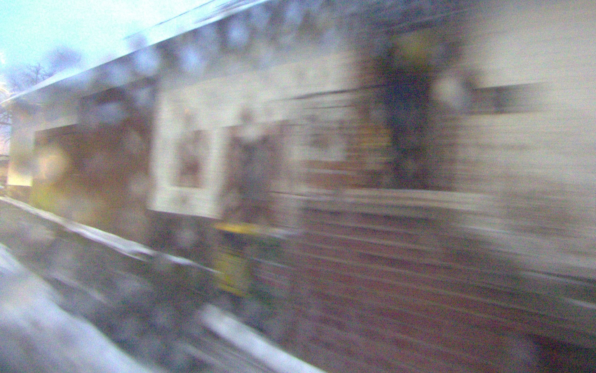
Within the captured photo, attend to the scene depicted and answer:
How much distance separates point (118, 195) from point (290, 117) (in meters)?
4.66

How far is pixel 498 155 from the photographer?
2.92m

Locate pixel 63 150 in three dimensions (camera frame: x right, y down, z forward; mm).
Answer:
(-6392, -1164, 8313)

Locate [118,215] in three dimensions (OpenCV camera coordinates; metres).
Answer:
(-3.92, 0.42, 6.64)

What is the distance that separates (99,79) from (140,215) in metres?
3.13

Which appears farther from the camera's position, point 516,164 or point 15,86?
point 15,86

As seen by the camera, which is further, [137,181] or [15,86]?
[15,86]

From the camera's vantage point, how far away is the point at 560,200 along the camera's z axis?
103 inches

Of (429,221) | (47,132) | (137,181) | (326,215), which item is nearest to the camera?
(429,221)

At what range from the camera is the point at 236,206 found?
16.2 ft

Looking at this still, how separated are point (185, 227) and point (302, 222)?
11.2 feet

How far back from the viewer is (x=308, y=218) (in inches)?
100

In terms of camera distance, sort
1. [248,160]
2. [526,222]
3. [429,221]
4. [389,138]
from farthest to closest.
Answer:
[248,160]
[389,138]
[526,222]
[429,221]

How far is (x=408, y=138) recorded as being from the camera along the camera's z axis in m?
3.97

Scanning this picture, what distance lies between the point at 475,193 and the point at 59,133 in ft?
33.1

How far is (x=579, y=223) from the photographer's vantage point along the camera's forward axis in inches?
101

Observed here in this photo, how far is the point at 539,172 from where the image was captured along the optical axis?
9.04 ft

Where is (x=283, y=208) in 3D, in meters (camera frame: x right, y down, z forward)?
(-0.21, 0.17, 4.19)

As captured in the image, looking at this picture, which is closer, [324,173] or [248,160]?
[324,173]

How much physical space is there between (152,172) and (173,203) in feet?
3.23

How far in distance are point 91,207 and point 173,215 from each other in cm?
319

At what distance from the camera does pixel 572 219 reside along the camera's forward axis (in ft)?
8.51

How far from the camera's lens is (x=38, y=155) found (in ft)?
30.3
